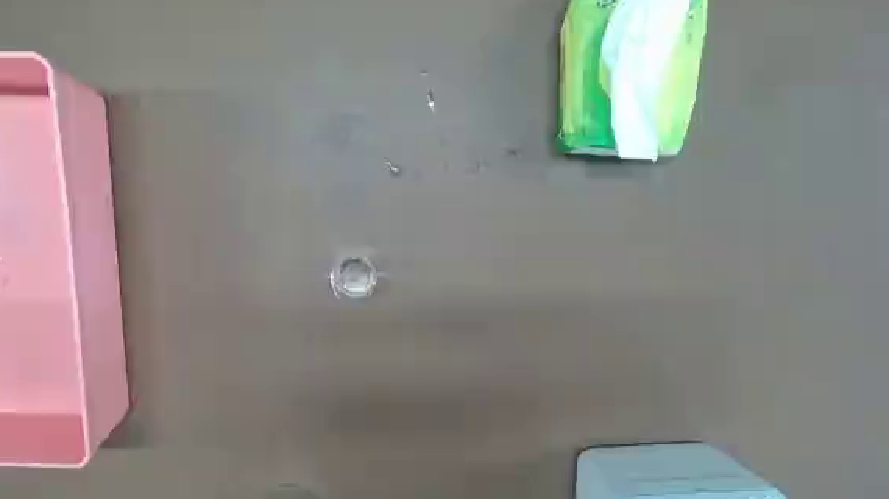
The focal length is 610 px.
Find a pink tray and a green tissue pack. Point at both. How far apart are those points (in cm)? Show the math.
Pink tray: pixel (7, 320), depth ≈ 57.2 cm
Green tissue pack: pixel (633, 28), depth ≈ 43.7 cm
Gap across the image ≈ 58.4 cm
Depth gap = 57.2 − 43.7 = 13.5 cm
Straight-line distance = √(gap across the image² + depth gap²) = √(58.4² + 13.5²) = 59.9 cm
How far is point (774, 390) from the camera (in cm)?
59.1
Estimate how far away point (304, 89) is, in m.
0.528
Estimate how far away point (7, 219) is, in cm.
55.1
